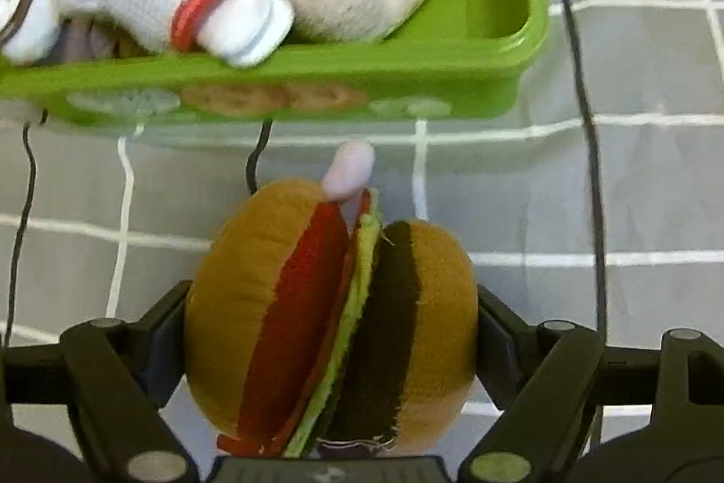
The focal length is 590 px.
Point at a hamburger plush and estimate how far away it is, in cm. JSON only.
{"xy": [324, 334], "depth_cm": 10.5}
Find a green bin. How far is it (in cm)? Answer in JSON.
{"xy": [460, 58], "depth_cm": 18.1}
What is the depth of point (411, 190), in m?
0.236
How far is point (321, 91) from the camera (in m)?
0.226
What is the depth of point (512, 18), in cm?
22.0
